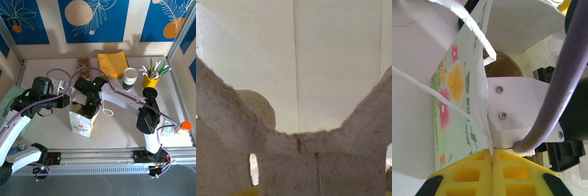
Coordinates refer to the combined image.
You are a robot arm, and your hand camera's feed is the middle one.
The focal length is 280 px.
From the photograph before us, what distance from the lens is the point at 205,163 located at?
112 millimetres

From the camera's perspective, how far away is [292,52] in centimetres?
24.5

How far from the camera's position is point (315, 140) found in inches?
2.74

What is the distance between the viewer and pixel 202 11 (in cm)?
24.0

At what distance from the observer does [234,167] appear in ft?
0.361

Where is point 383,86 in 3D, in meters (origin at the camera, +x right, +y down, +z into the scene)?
(0.021, -0.003, 0.064)

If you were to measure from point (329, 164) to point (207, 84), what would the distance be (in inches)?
1.38

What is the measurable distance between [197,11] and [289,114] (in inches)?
4.54

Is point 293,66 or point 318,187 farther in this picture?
point 293,66

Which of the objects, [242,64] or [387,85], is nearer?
[387,85]

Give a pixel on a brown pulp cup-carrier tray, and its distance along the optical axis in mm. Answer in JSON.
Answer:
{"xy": [319, 172], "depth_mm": 69}

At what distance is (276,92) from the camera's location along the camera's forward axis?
0.249 m

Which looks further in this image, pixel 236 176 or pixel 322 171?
pixel 236 176

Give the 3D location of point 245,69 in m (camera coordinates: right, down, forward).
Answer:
(-0.042, -0.025, 0.250)

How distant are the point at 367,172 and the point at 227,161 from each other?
0.060 metres

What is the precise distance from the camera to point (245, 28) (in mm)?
242

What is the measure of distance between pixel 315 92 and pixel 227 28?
0.304ft

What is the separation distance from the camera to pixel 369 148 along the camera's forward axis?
0.222ft
